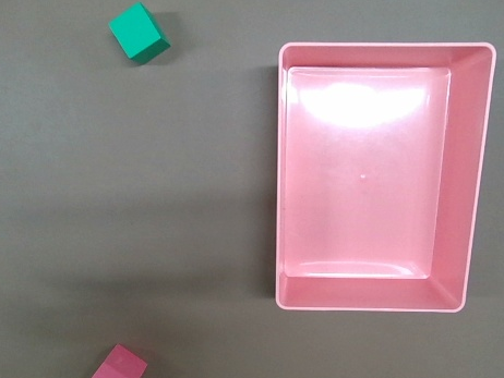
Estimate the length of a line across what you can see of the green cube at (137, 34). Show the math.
Physical size ≈ 5.2 cm
Opposite edges: (121, 45), (156, 23)
Apparent size = √((156 − 121)² + (45 − 23)²) = 41 px
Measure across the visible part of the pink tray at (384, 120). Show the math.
Physical size ≈ 32.7 cm
Opposite edges: (383, 310), (387, 44)
Apparent size = √((387 − 383)² + (310 − 44)²) = 266 px
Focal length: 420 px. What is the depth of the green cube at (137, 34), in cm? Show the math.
Depth = focal length × physical size ÷ apparent size = 420 × 5.2 ÷ 41 = 53.3 cm
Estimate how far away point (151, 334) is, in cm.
67.8
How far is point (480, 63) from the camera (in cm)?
49.0
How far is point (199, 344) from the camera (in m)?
0.679
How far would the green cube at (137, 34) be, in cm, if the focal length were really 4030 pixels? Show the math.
Depth = focal length × physical size ÷ apparent size = 4030 × 5.2 ÷ 41 = 511.1 cm
